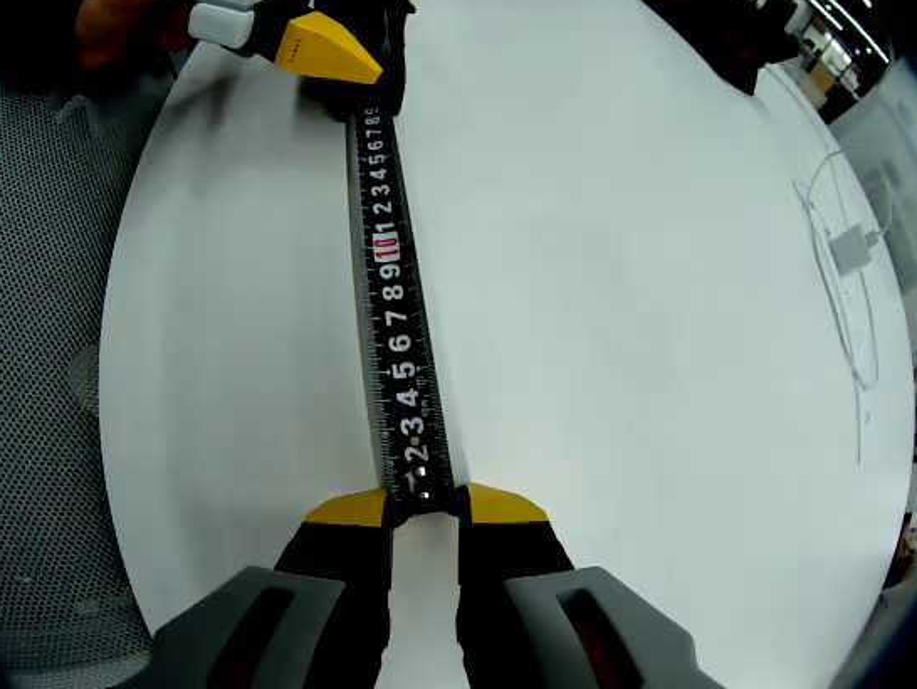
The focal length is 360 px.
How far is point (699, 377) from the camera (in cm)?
14.0
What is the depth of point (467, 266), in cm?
15.2
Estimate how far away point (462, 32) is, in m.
0.21
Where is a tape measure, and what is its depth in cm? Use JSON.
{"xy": [393, 328], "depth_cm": 12.3}
